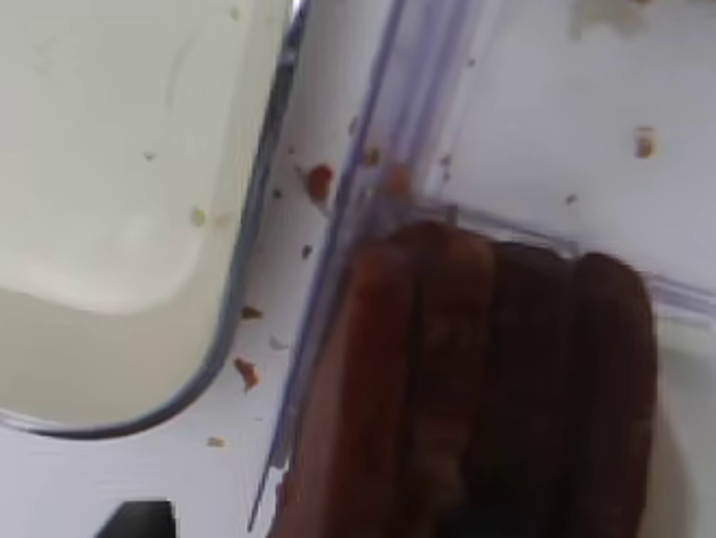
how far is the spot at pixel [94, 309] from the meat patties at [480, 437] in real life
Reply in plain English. The Euclidean distance from the meat patties at [480, 437] to the spot at pixel [94, 309] measures 3.5 inches.
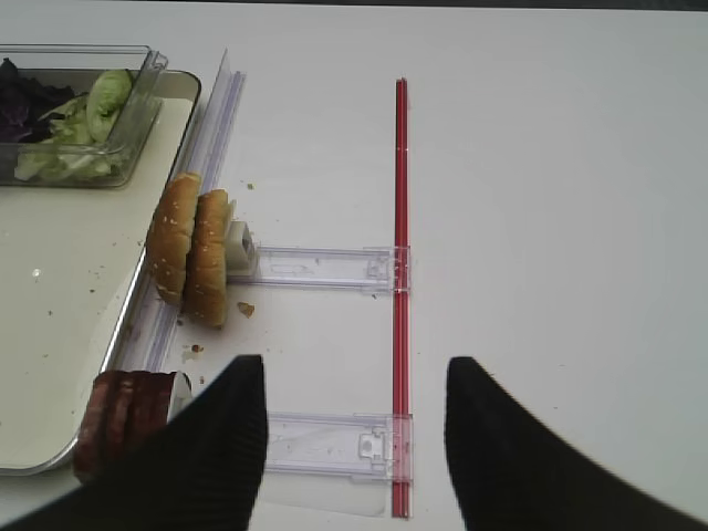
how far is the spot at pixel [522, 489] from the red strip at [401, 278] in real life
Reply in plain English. The Euclidean distance from the red strip at [401, 278] to the spot at pixel [522, 489] measures 12.9 inches.
